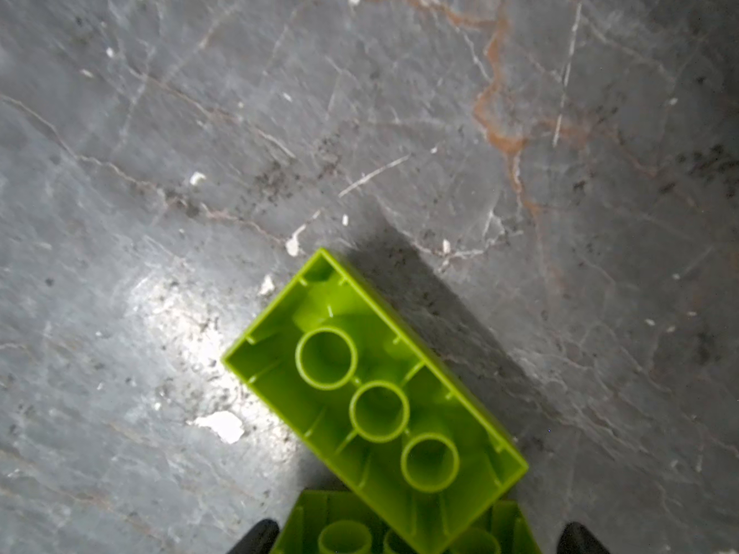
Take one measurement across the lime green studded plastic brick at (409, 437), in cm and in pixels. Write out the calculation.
Real span: about 6.3 cm
Edge pixels: (273, 301), (484, 512)
Apparent span = sqrt((484 - 273)^2 + (512 - 301)^2) = 298 px
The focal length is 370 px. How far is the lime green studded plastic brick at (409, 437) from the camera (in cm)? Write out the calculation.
Distance from the camera = focal length * real span / apparent span = 370 * 6.3 / 298 = 7.8 cm
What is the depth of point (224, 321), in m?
0.10
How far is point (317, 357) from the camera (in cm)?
8.4
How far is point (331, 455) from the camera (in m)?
0.08
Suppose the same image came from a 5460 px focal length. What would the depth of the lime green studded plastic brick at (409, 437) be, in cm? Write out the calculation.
Distance from the camera = focal length * real span / apparent span = 5460 * 6.3 / 298 = 115.4 cm
